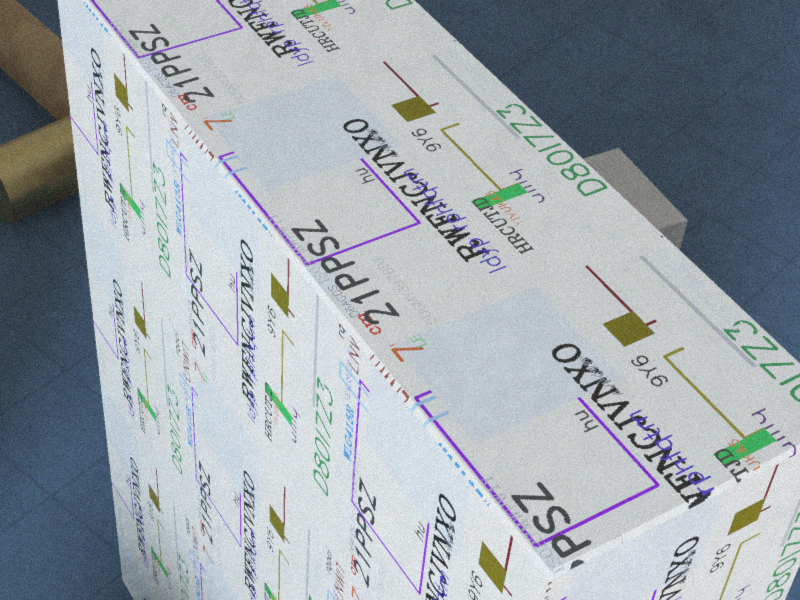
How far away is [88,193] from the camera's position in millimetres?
331

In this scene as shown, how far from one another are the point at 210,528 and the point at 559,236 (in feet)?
0.425

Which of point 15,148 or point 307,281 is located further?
point 15,148

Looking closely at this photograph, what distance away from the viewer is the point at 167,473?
35.5 cm

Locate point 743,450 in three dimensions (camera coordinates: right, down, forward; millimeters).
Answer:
(50, 22, 217)

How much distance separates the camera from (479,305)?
235 mm

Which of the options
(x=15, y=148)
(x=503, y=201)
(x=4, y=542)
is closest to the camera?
(x=503, y=201)

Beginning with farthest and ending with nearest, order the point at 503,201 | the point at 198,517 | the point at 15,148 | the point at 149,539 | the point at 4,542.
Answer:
1. the point at 15,148
2. the point at 4,542
3. the point at 149,539
4. the point at 198,517
5. the point at 503,201

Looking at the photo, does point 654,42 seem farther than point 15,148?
Yes

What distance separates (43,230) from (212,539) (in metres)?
0.241

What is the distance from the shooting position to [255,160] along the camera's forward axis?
257mm

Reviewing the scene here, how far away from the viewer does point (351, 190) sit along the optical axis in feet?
0.829

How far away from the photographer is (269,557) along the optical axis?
0.306 m

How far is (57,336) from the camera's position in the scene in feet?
1.681

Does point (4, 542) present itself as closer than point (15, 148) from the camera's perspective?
Yes

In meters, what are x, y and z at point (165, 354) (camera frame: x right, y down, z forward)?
(-0.050, 0.012, 0.322)

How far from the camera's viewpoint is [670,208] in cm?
52.2

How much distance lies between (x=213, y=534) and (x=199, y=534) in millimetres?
12

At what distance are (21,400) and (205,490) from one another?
180 mm

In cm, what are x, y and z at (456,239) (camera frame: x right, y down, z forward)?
(0.9, -1.0, 24.6)

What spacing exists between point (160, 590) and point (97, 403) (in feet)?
0.344

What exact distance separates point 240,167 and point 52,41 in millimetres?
362

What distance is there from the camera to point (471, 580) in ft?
0.727
